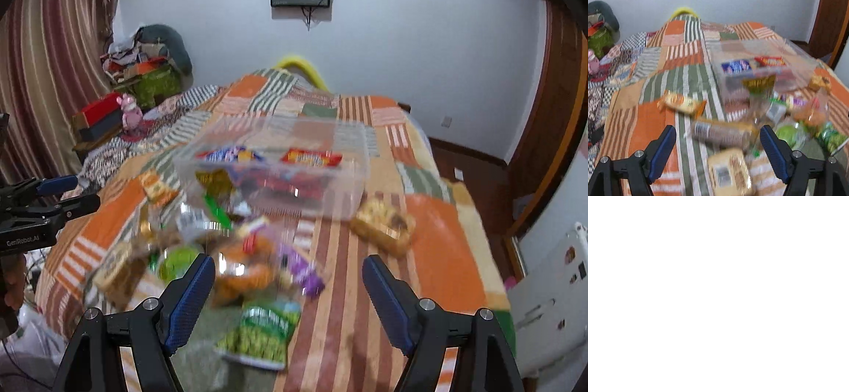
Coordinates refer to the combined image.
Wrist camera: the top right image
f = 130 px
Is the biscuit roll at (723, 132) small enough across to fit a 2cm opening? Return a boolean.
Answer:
false
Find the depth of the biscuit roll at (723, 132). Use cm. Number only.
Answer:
19.3
